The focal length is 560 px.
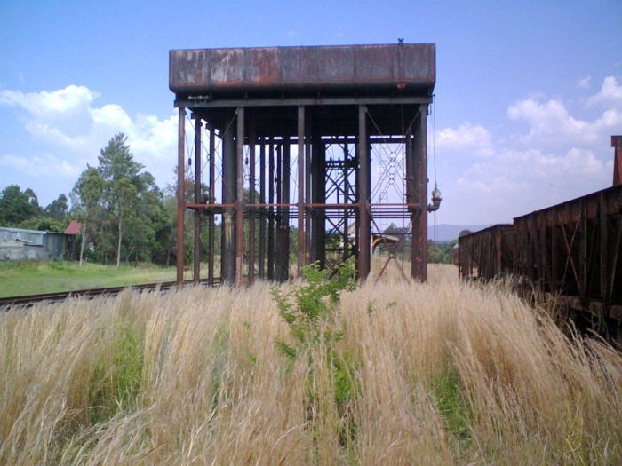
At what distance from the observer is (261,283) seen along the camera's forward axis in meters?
15.7

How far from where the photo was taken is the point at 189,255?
202 ft

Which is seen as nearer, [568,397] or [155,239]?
[568,397]

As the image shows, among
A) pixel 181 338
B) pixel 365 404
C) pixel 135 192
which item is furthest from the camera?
pixel 135 192

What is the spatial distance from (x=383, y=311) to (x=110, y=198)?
5266cm

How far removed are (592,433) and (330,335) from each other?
8.56ft

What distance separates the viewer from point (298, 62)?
20000mm

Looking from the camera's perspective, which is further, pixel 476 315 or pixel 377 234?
pixel 377 234

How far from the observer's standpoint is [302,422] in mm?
3887

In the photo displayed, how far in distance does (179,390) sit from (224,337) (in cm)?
254

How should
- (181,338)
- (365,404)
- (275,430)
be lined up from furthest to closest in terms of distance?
(181,338), (365,404), (275,430)

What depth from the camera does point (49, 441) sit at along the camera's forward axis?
3338mm

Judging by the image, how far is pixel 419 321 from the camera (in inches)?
267

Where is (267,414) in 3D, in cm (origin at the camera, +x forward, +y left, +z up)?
(358, 27, -115)

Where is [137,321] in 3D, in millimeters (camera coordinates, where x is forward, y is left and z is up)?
(7703, 2369, -1212)

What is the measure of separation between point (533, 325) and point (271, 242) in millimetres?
19590

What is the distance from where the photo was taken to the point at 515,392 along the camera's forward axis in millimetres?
4930

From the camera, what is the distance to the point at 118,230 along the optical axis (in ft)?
190

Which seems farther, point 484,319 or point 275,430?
point 484,319

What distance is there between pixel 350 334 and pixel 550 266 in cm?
647

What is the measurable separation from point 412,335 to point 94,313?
12.9 feet

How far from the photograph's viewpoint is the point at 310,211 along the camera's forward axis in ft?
70.5

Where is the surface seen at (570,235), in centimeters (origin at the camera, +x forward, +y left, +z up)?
(980, -451, -5)
